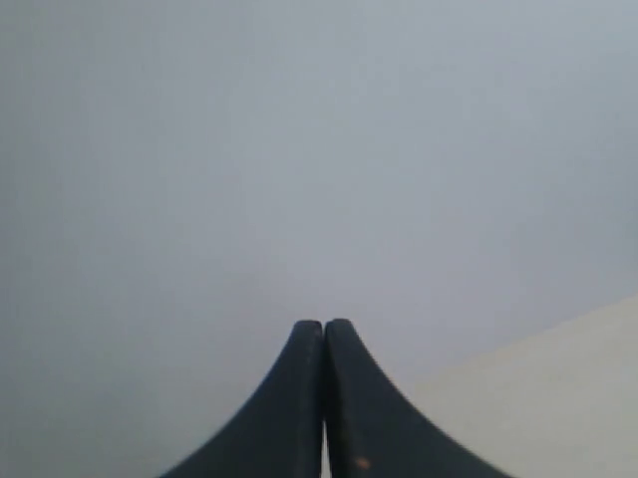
Question: depth from camera for the point at 376,247
Answer: about 26.2 inches

Question: Can you estimate how far the point at 496,110 is from the point at 434,231?
Answer: about 6.9 inches

Question: Find the distance between the point at 45,138 and the camera.
Answer: about 24.5 inches

Question: i need the depth for the point at 534,31
Answer: about 24.5 inches

Question: Is the camera more than 60 inches away from the point at 573,157? True or false?
Answer: false

Question: Length of the straight line joining the point at 376,247 and the point at 302,282?
Answer: about 4.4 inches

